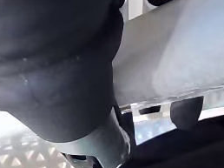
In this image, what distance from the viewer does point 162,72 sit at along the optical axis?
8.8 cm

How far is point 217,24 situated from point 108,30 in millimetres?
35

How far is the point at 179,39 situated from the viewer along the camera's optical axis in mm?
85

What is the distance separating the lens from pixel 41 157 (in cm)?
17.8

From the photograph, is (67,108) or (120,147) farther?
(120,147)

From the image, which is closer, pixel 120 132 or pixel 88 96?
pixel 88 96

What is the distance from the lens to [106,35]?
0.216 feet

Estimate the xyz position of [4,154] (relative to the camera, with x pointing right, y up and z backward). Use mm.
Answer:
(-65, -42, -155)

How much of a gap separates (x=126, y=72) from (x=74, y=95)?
3.0 centimetres

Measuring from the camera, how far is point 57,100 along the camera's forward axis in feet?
0.220

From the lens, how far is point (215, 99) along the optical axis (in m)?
0.150

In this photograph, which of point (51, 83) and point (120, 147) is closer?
point (51, 83)

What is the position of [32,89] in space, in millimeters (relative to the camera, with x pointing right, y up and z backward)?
(-19, -1, -64)

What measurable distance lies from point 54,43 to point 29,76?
11mm

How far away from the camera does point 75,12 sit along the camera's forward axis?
56 millimetres

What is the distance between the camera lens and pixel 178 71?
87 millimetres

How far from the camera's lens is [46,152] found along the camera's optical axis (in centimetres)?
17.6

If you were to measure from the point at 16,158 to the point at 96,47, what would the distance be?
12.9cm

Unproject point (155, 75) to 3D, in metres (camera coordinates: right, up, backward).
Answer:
(0.015, 0.003, -0.089)
